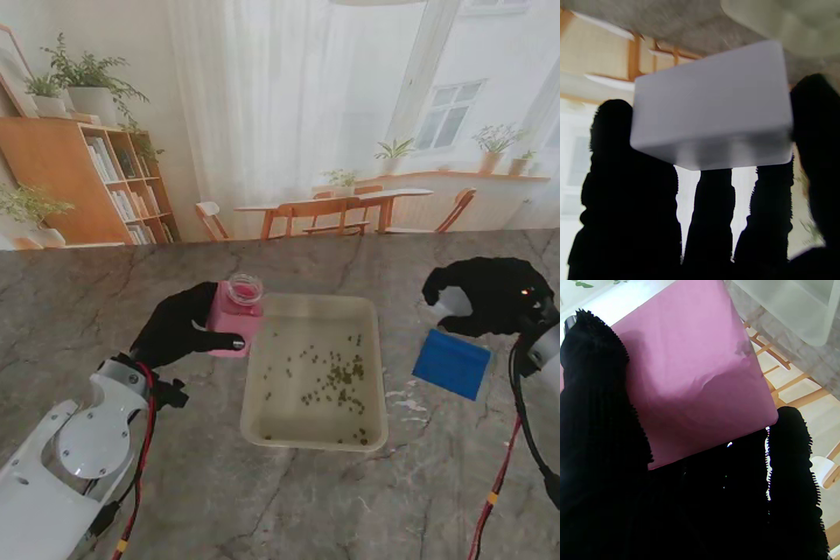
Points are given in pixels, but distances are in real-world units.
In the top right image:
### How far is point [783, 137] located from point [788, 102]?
The actual distance between point [783, 137] and point [788, 102] is close to 1.3 cm.

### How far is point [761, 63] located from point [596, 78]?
The actual distance between point [761, 63] and point [596, 78] is close to 42.7 cm.

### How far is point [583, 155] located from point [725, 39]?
The actual distance between point [583, 155] and point [725, 39] is close to 36.3 cm.

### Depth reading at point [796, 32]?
In this image, the depth of point [796, 32] is roughly 35.4 cm.

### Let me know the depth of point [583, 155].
As far as I can tell, point [583, 155] is 39.0 cm from the camera.

